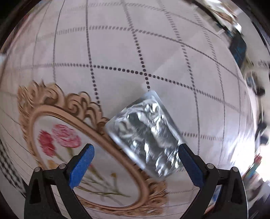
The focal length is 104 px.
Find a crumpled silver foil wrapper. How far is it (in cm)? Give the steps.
Pixel: (145, 135)
Edge pixels: (128, 157), (175, 124)
Size in the image = √((175 − 128)² + (157 − 124)²) = 57 px
Real size ≈ 6.8 cm
Distance from the camera = focal length × real size ÷ size in the image = 104 × 6.8 ÷ 57 = 12.4 cm
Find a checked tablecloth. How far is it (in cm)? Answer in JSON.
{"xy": [109, 50], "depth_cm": 10.2}
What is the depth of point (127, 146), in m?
0.117
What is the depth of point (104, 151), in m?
0.121
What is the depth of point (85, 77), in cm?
10.5
